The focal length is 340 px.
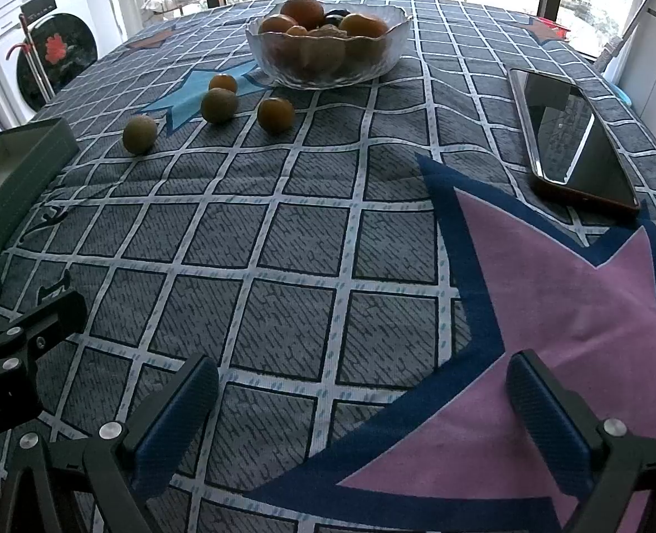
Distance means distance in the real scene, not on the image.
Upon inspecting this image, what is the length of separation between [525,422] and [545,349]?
1.30 inches

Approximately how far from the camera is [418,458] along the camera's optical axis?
0.304ft

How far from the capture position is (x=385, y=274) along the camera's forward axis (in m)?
0.13

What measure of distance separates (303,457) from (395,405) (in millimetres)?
35

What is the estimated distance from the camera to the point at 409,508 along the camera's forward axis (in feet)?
0.27

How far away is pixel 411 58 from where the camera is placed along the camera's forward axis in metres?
0.24

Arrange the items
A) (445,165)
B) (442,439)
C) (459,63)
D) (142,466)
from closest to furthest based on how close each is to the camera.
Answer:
(142,466)
(442,439)
(445,165)
(459,63)

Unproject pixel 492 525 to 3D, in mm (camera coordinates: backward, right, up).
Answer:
(-75, 49, -82)

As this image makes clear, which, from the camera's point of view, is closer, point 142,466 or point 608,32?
point 142,466

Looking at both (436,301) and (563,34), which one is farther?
(563,34)

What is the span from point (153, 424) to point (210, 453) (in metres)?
0.04

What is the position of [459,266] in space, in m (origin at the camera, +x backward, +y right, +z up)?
(-0.131, 0.053, 0.000)

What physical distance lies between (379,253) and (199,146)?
13.7cm

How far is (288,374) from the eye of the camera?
0.373ft

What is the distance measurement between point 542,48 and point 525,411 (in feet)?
1.38

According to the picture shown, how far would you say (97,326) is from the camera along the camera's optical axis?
0.427 ft

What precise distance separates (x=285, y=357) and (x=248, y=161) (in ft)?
0.38

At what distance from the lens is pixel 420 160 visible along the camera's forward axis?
15.9cm

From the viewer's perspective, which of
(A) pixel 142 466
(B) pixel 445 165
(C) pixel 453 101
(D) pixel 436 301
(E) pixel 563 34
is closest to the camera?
(A) pixel 142 466

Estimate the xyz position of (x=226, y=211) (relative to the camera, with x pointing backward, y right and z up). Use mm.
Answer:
(-161, -50, 27)

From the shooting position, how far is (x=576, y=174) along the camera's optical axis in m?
0.15

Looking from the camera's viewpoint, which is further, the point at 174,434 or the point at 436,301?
the point at 436,301

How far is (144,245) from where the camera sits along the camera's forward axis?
15.5cm
